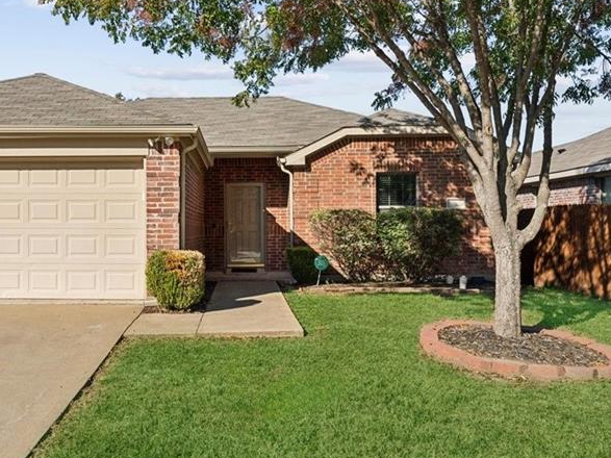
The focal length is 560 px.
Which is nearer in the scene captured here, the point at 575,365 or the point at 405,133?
the point at 575,365

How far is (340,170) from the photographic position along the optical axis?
13.1 m

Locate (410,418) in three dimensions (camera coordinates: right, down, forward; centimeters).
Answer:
(81, 150, 456)

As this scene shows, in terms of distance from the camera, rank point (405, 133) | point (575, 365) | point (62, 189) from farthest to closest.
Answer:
point (405, 133) → point (62, 189) → point (575, 365)

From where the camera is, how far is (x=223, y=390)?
4.94 metres

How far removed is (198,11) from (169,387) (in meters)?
5.01

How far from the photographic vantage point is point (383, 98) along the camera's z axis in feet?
32.5

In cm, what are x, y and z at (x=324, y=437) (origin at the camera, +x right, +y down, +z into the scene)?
(12, 152, 410)

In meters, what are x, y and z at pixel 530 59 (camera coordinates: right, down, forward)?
(2.50, -1.92, 6.91)

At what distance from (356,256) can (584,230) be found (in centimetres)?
440

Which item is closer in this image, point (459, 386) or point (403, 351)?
point (459, 386)

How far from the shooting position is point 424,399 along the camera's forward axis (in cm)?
502

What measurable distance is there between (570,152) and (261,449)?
1765cm

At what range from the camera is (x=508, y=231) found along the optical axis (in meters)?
7.02

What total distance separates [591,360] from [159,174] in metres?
6.44

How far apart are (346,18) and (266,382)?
506 cm

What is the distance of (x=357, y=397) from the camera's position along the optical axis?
495 cm

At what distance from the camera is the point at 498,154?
7359 millimetres

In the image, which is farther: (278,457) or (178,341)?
(178,341)

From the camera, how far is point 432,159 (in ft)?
43.0

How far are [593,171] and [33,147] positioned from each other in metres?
12.9

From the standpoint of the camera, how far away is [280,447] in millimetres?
3894

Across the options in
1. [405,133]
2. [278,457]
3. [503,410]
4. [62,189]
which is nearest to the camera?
[278,457]
